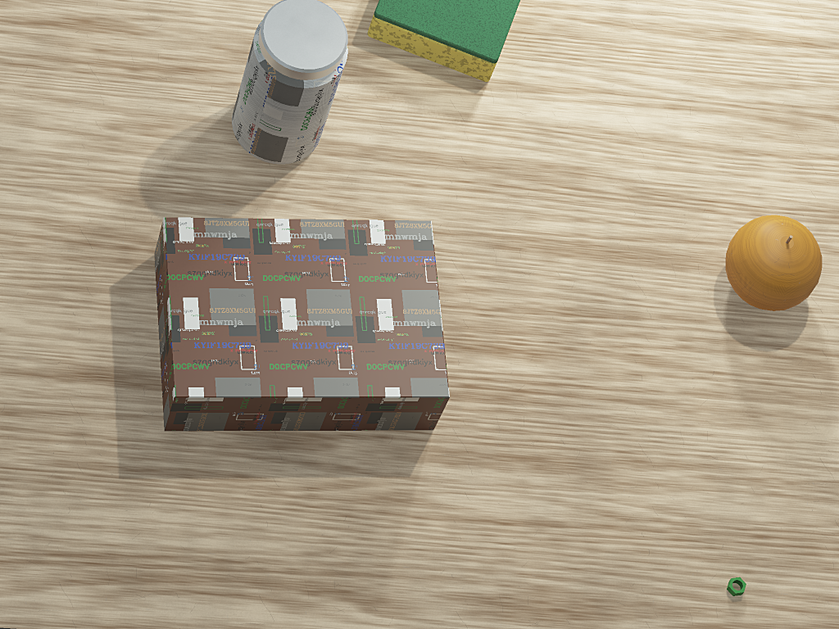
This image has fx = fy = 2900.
For this image, is the nut located at x=740, y=583 less than 1 meter away from the camera? Write 1 for yes and 0 for no.
=> 0
Give the depth of the box located at x=299, y=325 relative to the camera. Measure in m. Roughly is fine.
=> 2.2 meters.
Camera distance of the jar located at x=290, y=80 (m)? Roughly is fine.
=> 2.3 meters.
Looking at this photo, what's the depth of point x=795, y=191 (m)? Roughly is fine.
=> 2.5 meters.
I'm checking: point x=283, y=155 further than 1 meter from the camera? Write 1 for yes and 0 for no.
=> 1
